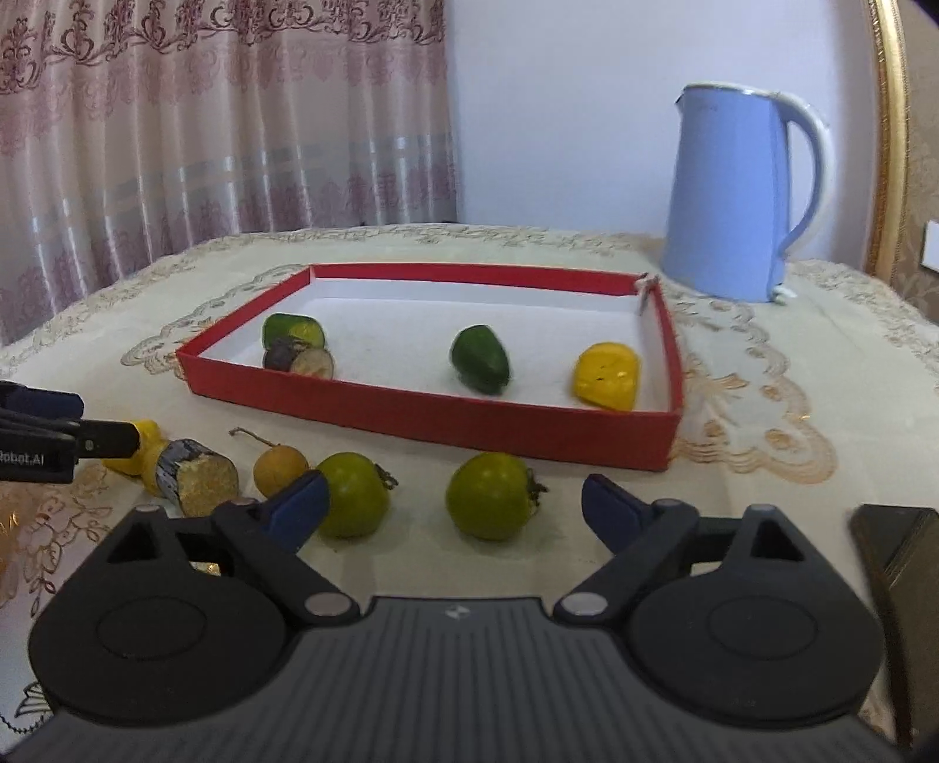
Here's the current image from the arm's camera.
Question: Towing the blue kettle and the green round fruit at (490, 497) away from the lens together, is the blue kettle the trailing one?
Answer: No.

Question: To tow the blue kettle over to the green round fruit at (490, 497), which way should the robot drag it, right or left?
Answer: Left.

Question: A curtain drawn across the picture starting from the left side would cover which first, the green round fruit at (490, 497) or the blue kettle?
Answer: The green round fruit.

